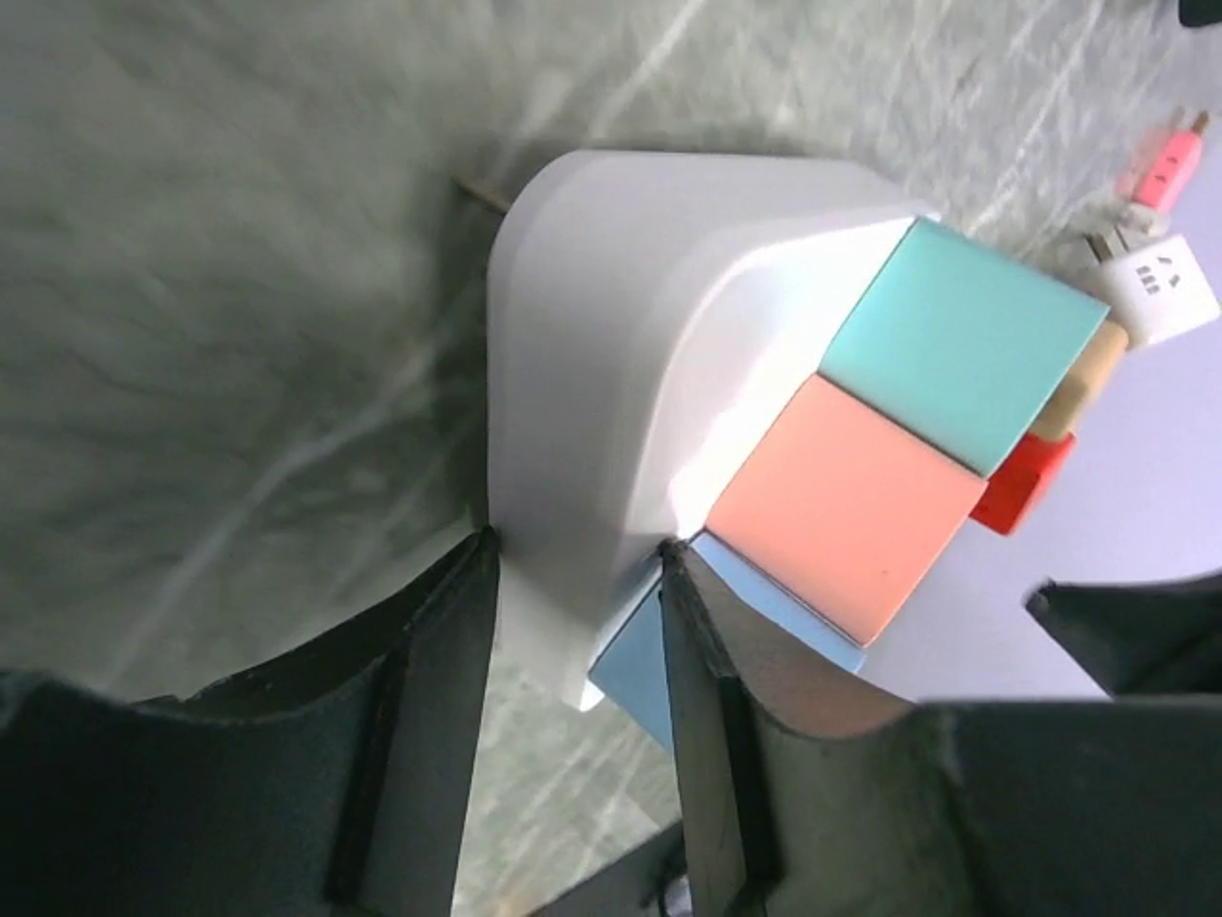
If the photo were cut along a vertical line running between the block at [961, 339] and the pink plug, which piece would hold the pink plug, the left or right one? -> right
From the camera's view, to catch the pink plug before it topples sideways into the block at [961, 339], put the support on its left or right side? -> left
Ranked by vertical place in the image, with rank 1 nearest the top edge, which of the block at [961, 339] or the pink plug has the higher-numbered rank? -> the block
